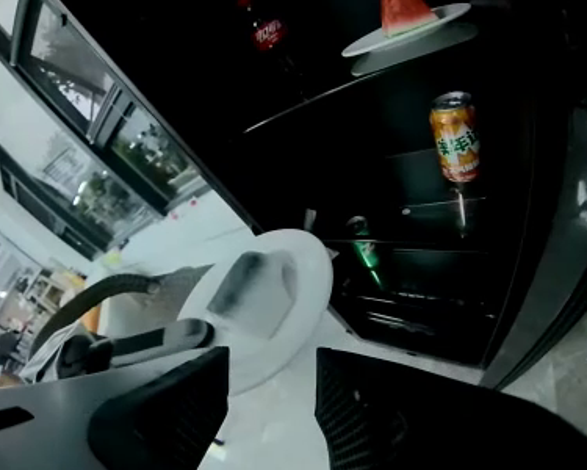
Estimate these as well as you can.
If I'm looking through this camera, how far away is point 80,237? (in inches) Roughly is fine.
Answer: I'd estimate 83 inches.
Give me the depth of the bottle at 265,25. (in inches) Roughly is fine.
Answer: Its depth is about 11 inches.
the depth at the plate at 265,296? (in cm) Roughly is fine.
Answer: I'd say 17 centimetres.
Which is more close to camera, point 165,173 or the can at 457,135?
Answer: The can at 457,135 is nearer.
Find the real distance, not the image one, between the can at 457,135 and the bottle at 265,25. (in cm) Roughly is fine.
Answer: ~30 centimetres
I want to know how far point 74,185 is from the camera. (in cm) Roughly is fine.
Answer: 158 centimetres or so.
